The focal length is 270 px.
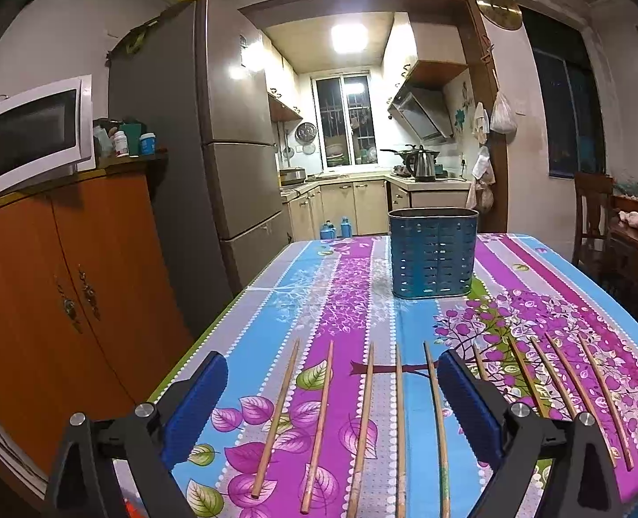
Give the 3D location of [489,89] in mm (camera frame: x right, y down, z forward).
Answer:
(1004, -1050, 1175)

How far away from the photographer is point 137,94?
0.813m

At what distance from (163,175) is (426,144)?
2750mm

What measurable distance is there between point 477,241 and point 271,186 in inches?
38.31

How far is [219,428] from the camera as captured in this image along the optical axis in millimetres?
245

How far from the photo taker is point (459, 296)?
43.0 cm

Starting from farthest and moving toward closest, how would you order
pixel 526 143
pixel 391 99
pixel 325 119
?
pixel 325 119 > pixel 391 99 > pixel 526 143

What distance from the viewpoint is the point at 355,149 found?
355.0 centimetres

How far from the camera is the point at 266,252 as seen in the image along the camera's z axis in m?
1.201

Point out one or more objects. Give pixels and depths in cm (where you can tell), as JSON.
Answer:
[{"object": "blue perforated utensil holder", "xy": [432, 259], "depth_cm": 42.1}, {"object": "striped floral cloth", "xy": [345, 292], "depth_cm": 51.0}, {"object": "orange cabinet", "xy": [61, 310]}, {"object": "microwave", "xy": [30, 132]}, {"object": "fridge", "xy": [226, 168], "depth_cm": 91.0}]

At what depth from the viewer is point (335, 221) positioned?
132.20 inches

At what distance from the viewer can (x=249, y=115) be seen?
41.80 inches

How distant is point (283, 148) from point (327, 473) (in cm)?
370.6

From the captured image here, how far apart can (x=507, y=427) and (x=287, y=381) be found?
290mm

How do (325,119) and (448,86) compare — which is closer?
(448,86)

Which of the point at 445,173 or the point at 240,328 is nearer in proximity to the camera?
the point at 240,328

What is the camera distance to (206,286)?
3.344ft

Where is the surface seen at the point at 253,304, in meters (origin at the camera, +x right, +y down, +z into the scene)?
(-0.127, 0.088, 0.514)
